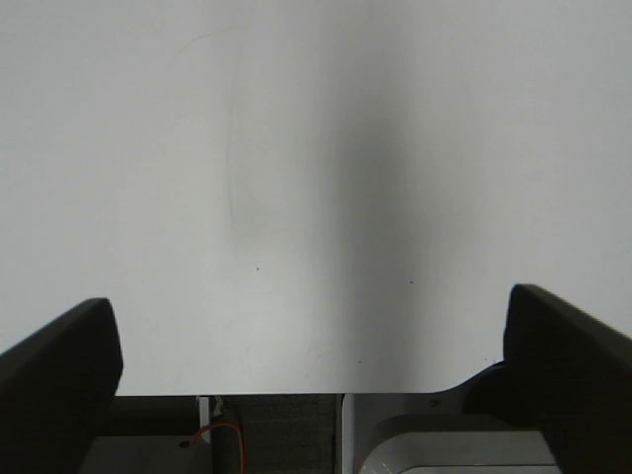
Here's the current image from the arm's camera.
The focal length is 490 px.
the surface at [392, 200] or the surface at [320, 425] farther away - the surface at [320, 425]
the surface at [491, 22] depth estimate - 31.9 cm
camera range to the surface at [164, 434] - 103.0 cm
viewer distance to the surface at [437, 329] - 33.5 cm
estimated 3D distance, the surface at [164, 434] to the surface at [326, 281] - 87.4 cm
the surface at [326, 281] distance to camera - 33.1 cm
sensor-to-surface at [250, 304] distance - 33.1 cm
